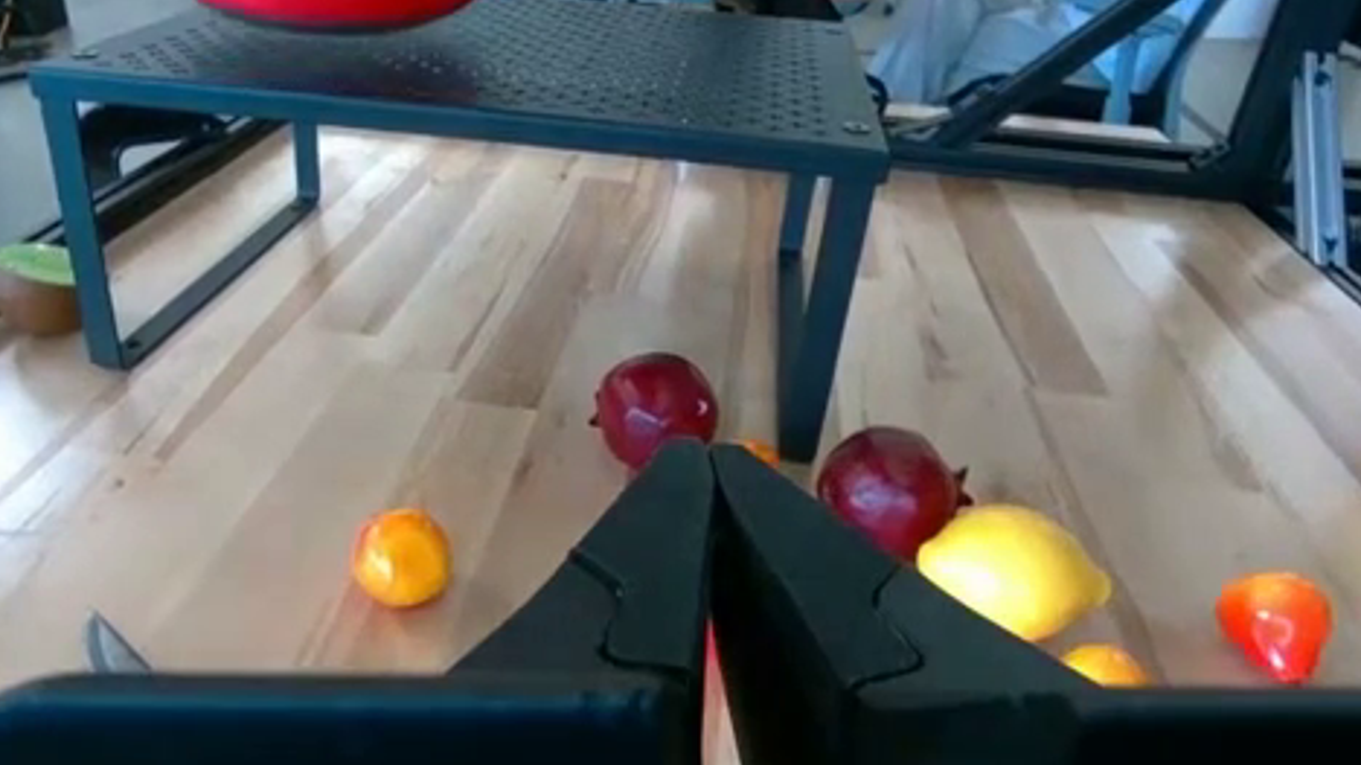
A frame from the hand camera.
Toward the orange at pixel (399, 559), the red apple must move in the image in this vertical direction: down.
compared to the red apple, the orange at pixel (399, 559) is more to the left in this shot.
